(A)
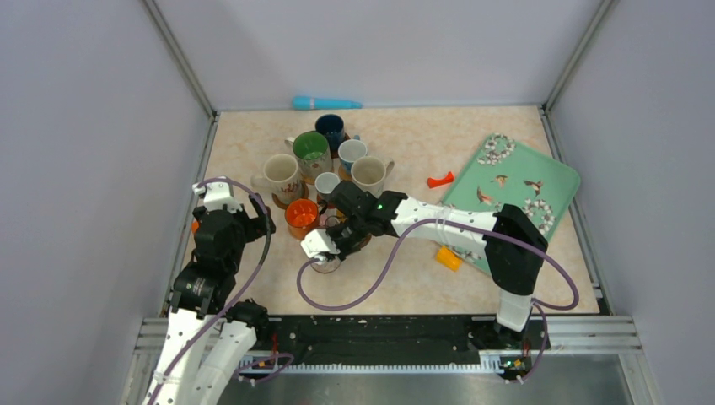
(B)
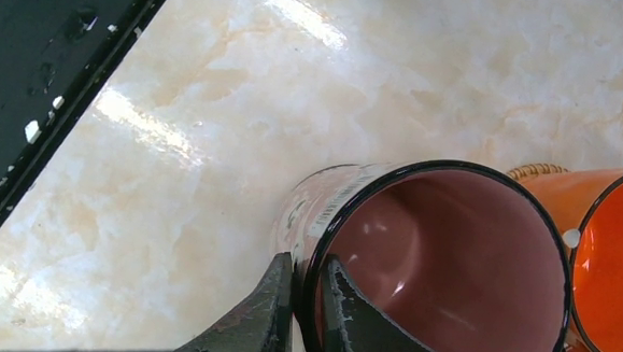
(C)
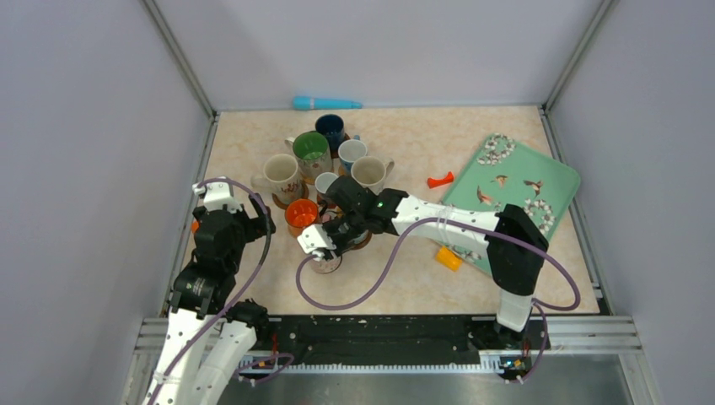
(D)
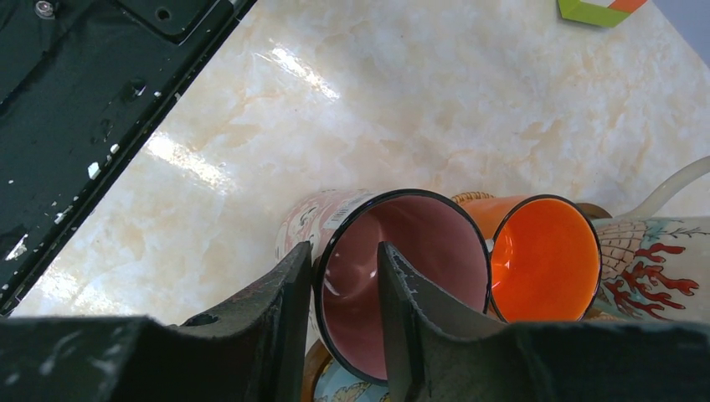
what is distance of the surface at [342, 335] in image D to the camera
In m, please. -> Close to 0.185 m.
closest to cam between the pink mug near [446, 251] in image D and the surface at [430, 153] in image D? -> The pink mug near [446, 251] in image D, by the look of it.
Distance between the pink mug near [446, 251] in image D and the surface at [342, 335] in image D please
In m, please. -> About 0.070 m, straight-line.
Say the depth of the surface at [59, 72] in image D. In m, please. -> About 0.220 m.
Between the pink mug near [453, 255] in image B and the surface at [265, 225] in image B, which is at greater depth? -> That would be the surface at [265, 225] in image B.
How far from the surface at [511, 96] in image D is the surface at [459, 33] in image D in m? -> They're about 0.073 m apart.
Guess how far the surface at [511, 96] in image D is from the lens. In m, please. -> Its depth is about 0.325 m.
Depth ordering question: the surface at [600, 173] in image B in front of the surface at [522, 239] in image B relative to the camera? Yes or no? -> no
